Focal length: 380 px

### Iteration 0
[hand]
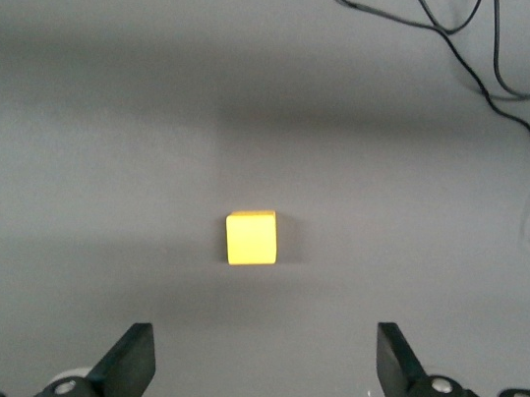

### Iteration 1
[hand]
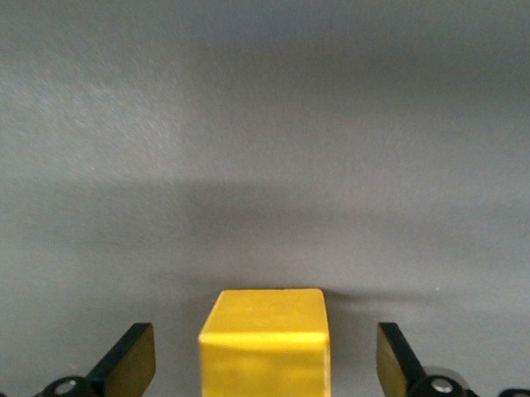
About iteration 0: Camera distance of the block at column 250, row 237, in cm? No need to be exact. 39 cm
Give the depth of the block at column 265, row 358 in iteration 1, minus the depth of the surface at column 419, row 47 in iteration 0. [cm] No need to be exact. -29 cm

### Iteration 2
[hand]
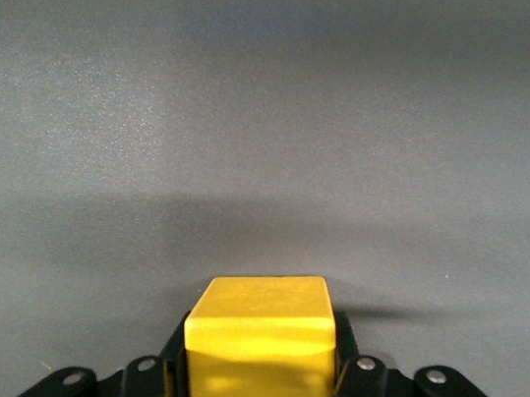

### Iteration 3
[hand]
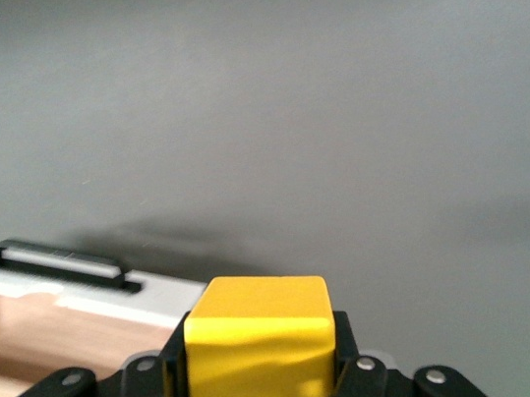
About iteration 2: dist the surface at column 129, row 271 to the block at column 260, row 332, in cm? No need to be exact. 8 cm
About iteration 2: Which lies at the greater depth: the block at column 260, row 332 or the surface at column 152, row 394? the block at column 260, row 332
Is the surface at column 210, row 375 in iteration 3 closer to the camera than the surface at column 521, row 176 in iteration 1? yes
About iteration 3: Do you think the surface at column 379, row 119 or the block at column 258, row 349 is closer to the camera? the block at column 258, row 349
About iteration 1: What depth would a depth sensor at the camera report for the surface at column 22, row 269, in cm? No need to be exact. 19 cm
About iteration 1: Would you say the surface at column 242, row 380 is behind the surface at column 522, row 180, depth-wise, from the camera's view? no
